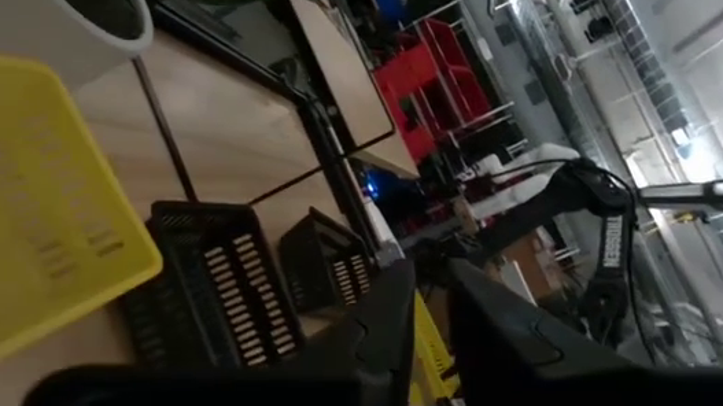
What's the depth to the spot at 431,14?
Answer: Somewhere near 369.6 cm.
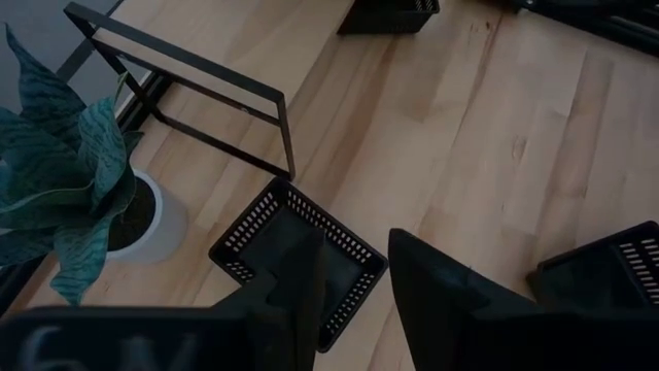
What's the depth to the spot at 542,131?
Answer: Somewhere near 45.7 cm.
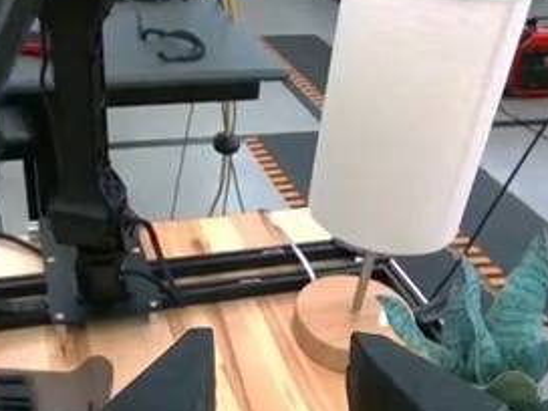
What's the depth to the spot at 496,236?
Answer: Somewhere near 265.7 cm.
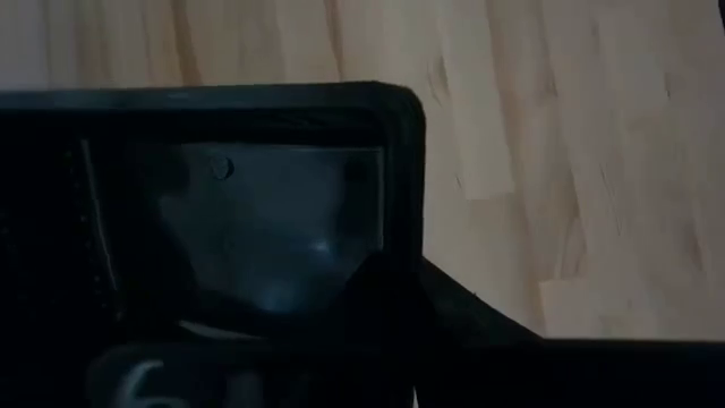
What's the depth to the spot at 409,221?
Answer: Somewhere near 9.3 cm.
